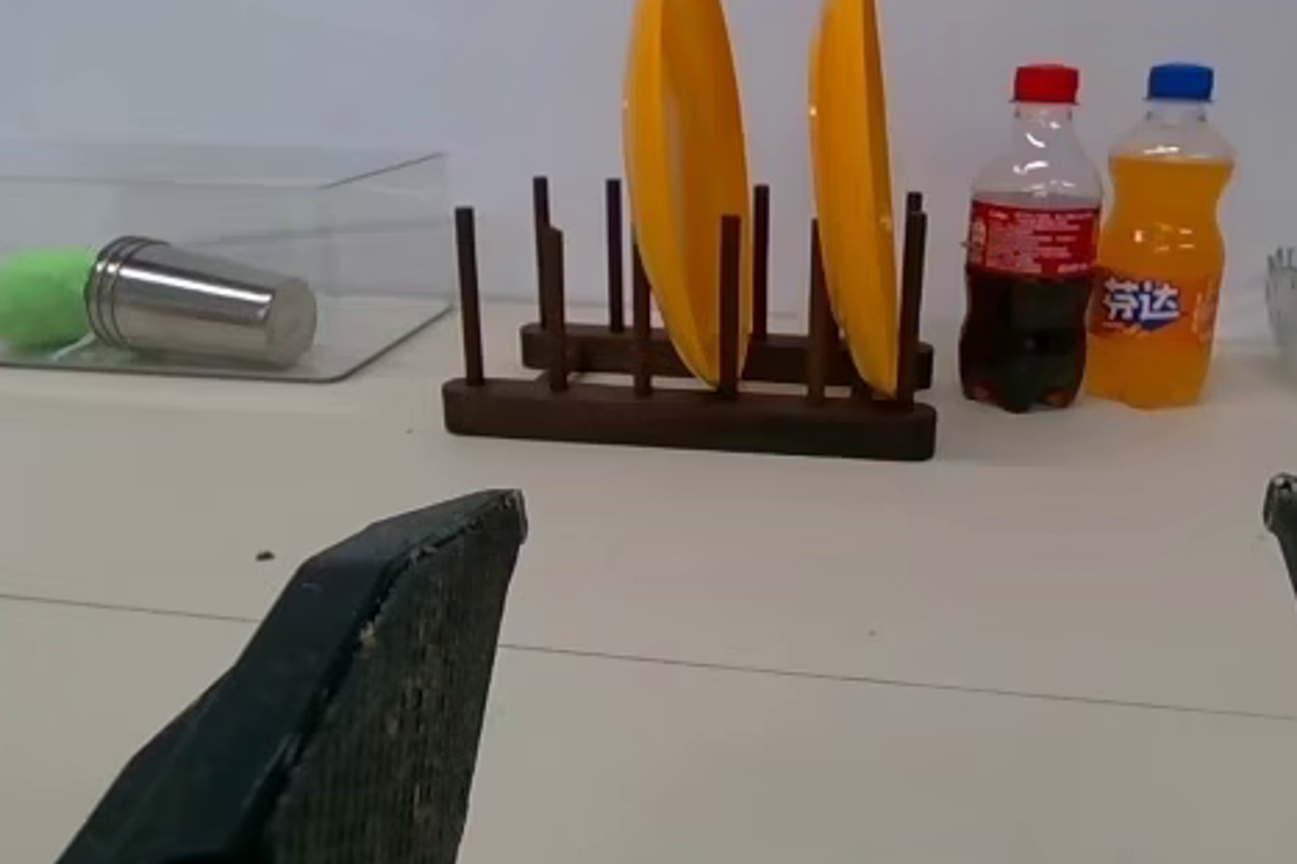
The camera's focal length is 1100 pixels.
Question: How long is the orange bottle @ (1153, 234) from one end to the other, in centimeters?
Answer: It measures roughly 15.6 cm.

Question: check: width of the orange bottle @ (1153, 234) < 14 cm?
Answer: Yes

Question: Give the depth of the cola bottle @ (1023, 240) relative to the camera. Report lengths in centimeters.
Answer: Its depth is about 47.7 cm.

